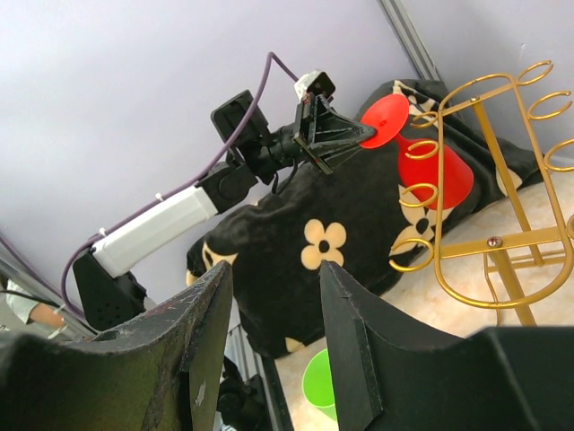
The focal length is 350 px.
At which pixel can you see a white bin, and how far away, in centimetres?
not found
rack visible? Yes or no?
yes
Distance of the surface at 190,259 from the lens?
roughly 82.5 centimeters
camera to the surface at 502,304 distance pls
roughly 19.9 centimeters
